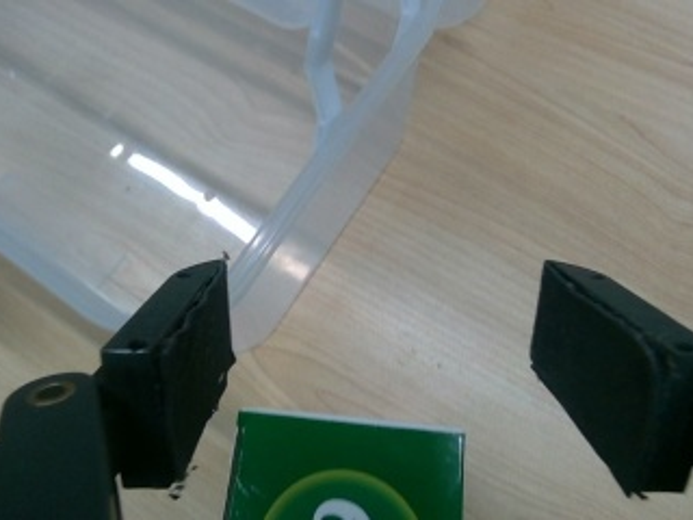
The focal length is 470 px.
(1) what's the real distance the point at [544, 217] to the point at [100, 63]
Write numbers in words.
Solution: eleven inches
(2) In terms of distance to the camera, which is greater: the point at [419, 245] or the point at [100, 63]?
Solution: the point at [100, 63]
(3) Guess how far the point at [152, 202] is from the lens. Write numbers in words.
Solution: ten inches
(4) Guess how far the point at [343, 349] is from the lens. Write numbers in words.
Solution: nine inches
